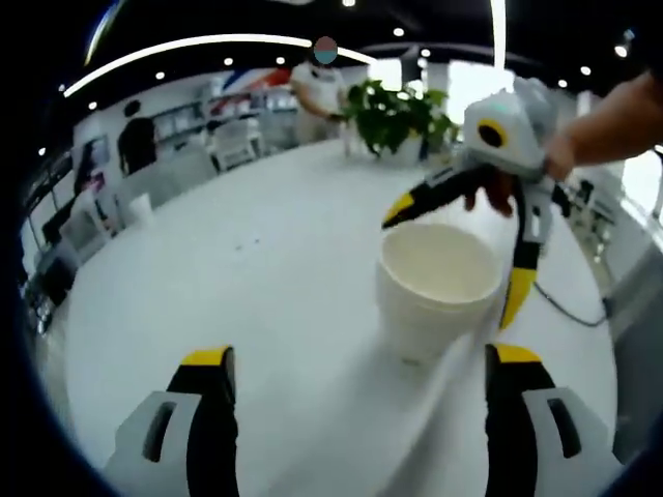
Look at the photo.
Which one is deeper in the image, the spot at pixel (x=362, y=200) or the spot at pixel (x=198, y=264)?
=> The spot at pixel (x=362, y=200) is further away.
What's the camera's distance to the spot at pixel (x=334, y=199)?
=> Roughly 19.2 in from the viewpoint.
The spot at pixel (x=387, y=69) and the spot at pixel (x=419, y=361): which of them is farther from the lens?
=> That's the spot at pixel (x=387, y=69).
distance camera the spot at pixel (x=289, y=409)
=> About 5.9 in from the camera.
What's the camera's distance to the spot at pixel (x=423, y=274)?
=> Around 6.4 in.
